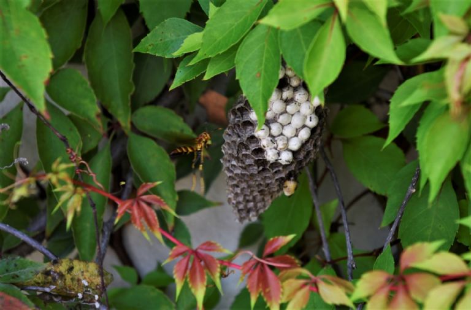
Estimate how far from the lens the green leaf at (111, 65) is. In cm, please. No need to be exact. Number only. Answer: 37
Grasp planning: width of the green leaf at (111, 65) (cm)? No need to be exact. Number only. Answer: 2
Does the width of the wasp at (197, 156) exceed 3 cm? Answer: No
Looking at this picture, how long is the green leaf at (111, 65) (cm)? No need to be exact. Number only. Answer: 5
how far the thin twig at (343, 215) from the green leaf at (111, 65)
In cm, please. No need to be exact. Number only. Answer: 12
